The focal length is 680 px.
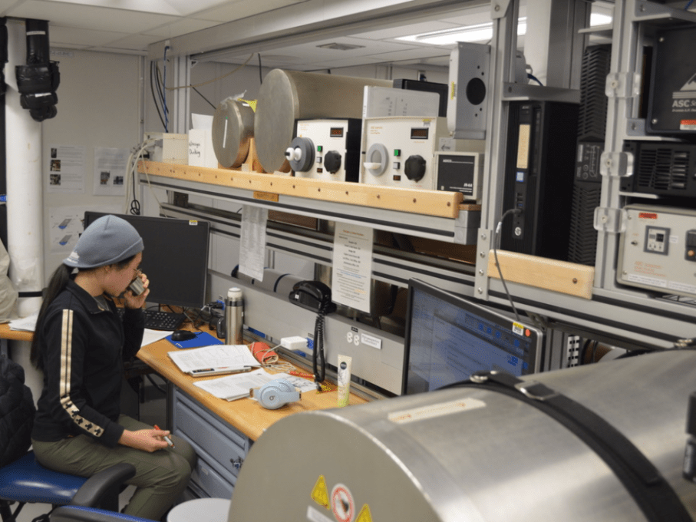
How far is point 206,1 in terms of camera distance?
8.63 feet

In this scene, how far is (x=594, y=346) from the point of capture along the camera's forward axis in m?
1.83

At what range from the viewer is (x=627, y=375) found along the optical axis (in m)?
0.78

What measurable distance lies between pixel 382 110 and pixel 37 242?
220 cm

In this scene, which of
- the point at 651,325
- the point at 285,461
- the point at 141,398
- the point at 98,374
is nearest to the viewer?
the point at 285,461

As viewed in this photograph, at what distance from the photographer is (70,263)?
7.51 ft

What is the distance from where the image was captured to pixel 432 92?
7.58ft

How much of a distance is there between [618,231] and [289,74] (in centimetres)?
140

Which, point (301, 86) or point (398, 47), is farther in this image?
point (398, 47)

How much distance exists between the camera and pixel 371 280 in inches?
91.9

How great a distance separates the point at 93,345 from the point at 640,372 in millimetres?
1931

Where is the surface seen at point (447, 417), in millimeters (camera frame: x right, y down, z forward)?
(97, 152, 660)

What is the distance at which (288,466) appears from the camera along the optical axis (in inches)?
29.7

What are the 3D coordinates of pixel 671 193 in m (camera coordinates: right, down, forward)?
(0.60, -0.13, 1.26)

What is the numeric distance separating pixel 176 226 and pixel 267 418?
4.61 ft

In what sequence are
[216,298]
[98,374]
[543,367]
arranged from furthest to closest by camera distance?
1. [216,298]
2. [98,374]
3. [543,367]

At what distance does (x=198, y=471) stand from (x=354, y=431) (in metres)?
2.07

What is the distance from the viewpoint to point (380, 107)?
208 centimetres

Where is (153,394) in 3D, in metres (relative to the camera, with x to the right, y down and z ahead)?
(-1.22, 0.84, 4.25)

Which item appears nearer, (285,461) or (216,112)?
(285,461)

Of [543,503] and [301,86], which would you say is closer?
[543,503]

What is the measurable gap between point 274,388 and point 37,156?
78.0 inches

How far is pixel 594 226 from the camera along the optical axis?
143 centimetres
